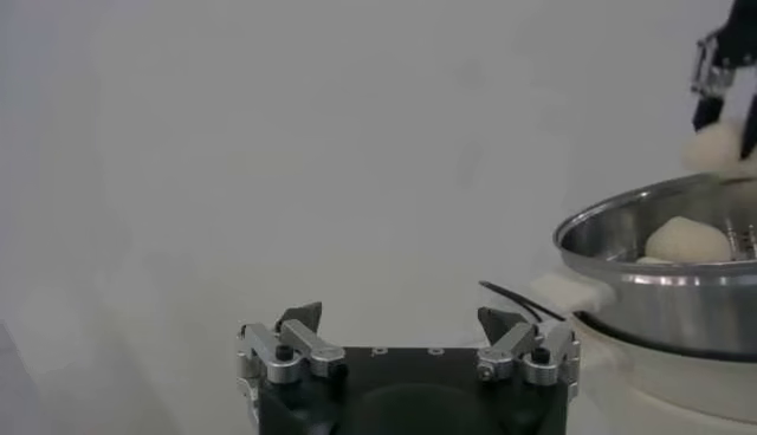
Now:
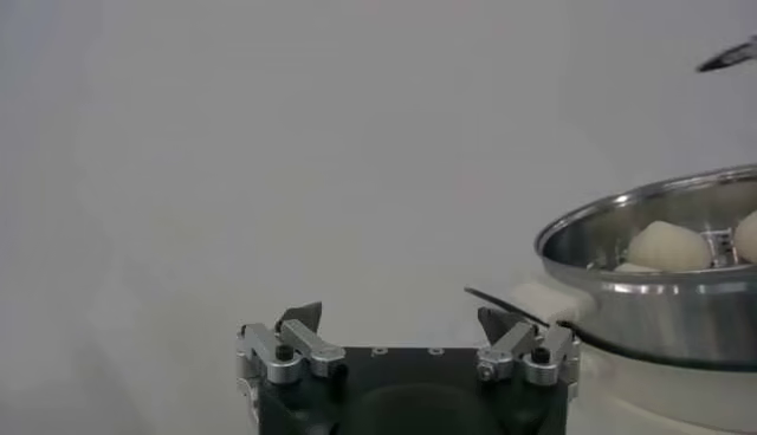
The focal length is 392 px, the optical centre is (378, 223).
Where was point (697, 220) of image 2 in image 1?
[718, 217]
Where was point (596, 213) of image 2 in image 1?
[615, 208]
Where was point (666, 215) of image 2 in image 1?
[686, 212]
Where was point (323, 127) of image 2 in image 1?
[344, 118]
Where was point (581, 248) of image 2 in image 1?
[600, 242]
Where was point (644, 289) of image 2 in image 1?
[664, 280]
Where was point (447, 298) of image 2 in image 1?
[462, 290]
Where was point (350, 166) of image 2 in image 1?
[370, 157]
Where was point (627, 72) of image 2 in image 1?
[649, 68]
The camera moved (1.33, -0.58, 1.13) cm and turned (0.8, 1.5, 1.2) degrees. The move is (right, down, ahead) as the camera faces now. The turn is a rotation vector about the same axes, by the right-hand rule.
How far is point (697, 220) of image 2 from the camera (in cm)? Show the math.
In image 1: (718, 217)
Lens distortion: small
With the camera's turn undone = (718, 217) rotated by (-0.8, -1.5, -1.2) degrees = (700, 216)
Parallax in y = 216 − 220 = -4 px, too small to triangulate
Depth ≈ 46.3 cm
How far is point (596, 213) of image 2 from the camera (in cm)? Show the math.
In image 1: (615, 208)
Lens distortion: small
With the camera's turn undone = (615, 208) rotated by (-0.8, -1.5, -1.2) degrees = (601, 209)
Parallax in x = 601 − 596 = 5 px, too small to triangulate
Depth ≈ 47.9 cm
